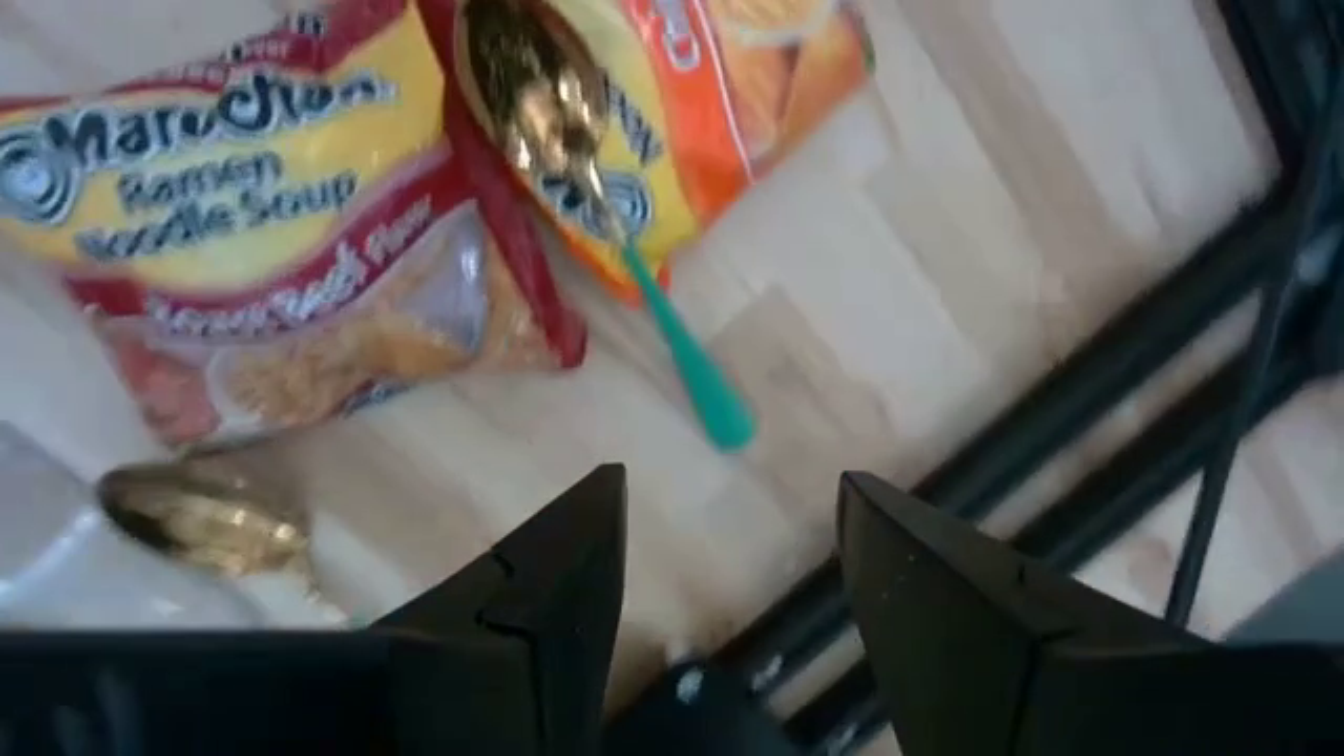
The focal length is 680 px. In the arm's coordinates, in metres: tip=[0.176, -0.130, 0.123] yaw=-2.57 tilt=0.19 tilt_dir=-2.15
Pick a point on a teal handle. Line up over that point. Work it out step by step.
Teal handle: at (628, 250)
Where the gripper would land: (632, 325)
Offset right in the image ≈ -0.004 m
Offset up in the image ≈ 0.027 m
Image right, in the arm's axes = (cos(yaw), sin(yaw)) = (cos(-2.57), sin(-2.57)) = (-0.841, -0.541)
Image up, in the arm's axes = (-sin(yaw), cos(yaw)) = (0.541, -0.841)
Move = offset right * image right + offset up * image up = -0.004 * (-0.841, -0.541) + 0.027 * (0.541, -0.841) = (0.018, -0.021) m
Target = tip + move = (0.176, -0.130) + (0.018, -0.021) = (0.194, -0.151) m
Distance to move = sqrt(0.018^2 + (-0.021)^2) = 0.028 m
Lined up already (within 0.02 m)? 0.028 >= 0.02, so no
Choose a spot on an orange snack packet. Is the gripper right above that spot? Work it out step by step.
Orange snack packet: at (733, 61)
Where the gripper would land: (632, 325)
Offset right in the image ≈ 0.025 m
Offset up in the image ≈ 0.081 m
Image right, in the arm's axes = (cos(yaw), sin(yaw)) = (cos(-2.57), sin(-2.57)) = (-0.841, -0.541)
Image up, in the arm's axes = (-sin(yaw), cos(yaw)) = (0.541, -0.841)
Move = offset right * image right + offset up * image up = 0.025 * (-0.841, -0.541) + 0.081 * (0.541, -0.841) = (0.023, -0.082) m
Target = tip + move = (0.176, -0.130) + (0.023, -0.082) = (0.199, -0.212) m
Distance to move = sqrt(0.023^2 + (-0.082)^2) = 0.085 m
Lined up (within 0.02 m)? 0.085 >= 0.02, so no
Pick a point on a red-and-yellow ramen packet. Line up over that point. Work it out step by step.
Red-and-yellow ramen packet: at (276, 211)
Where the gripper would land: (632, 325)
Offset right in the image ≈ -0.094 m
Offset up in the image ≈ 0.041 m
Image right, in the arm's axes = (cos(yaw), sin(yaw)) = (cos(-2.57), sin(-2.57)) = (-0.841, -0.541)
Image up, in the arm's axes = (-sin(yaw), cos(yaw)) = (0.541, -0.841)
Move = offset right * image right + offset up * image up = -0.094 * (-0.841, -0.541) + 0.041 * (0.541, -0.841) = (0.101, 0.016) m
Target = tip + move = (0.176, -0.130) + (0.101, 0.016) = (0.277, -0.114) m
Distance to move = sqrt(0.101^2 + 0.016^2) = 0.102 m
Lined up already (within 0.02 m)? 0.102 >= 0.02, so no
